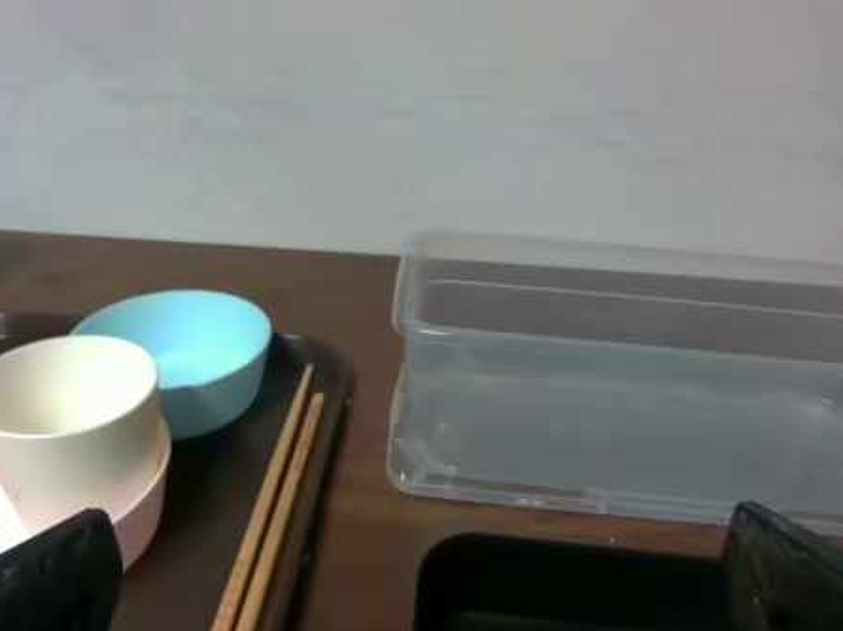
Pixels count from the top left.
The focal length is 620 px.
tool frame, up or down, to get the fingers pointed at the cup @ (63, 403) down
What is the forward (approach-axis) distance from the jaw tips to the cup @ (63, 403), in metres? approx. 0.168 metres
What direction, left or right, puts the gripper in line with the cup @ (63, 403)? left
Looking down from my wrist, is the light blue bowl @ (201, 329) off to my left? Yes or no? yes
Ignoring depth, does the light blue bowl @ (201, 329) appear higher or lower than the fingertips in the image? higher
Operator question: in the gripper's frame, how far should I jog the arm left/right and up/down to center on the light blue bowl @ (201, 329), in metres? left 0.146 metres, then down 0.100 metres
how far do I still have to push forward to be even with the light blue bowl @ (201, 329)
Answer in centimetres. approx. 31.6 centimetres
